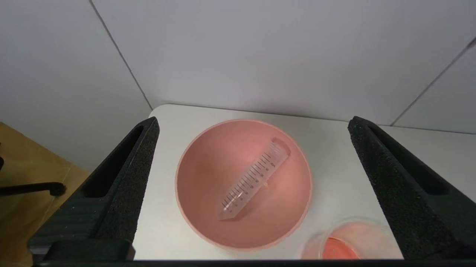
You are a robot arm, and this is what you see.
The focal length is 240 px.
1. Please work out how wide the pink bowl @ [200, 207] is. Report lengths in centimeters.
14.8 cm
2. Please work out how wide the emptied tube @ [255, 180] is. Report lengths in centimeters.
2.6 cm
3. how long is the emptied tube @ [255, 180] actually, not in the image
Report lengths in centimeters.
12.1 cm
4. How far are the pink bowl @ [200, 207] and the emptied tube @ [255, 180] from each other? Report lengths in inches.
2.9 in
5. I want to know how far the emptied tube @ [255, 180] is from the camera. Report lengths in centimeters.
28.4 cm
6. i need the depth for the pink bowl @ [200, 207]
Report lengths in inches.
11.3 in
